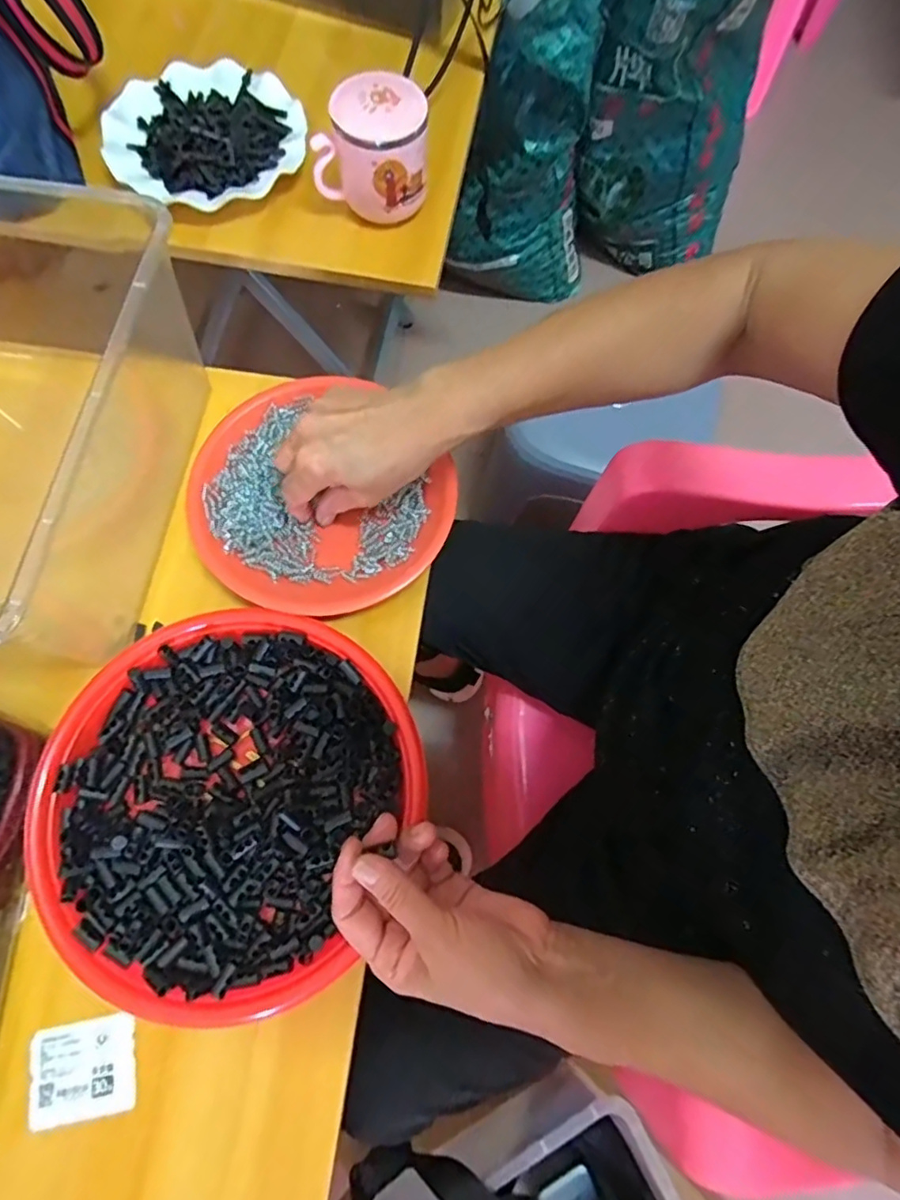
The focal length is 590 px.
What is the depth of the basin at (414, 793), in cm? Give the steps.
Endpoints: (226, 609), (226, 1027)
Actual size ≈ 27.3 cm
Size in pixels = 1027 − 609 = 418 px
Depth = focal length × actual size ÷ size in pixels = 590 × 27.3 ÷ 418 = 38.5 cm
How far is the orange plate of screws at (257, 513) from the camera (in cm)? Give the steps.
Endpoints: (186, 496), (457, 496)
Actual size ≈ 20.7 cm
Size in pixels = 457 − 186 = 271 px
Depth = focal length × actual size ÷ size in pixels = 590 × 20.7 ÷ 271 = 45.1 cm
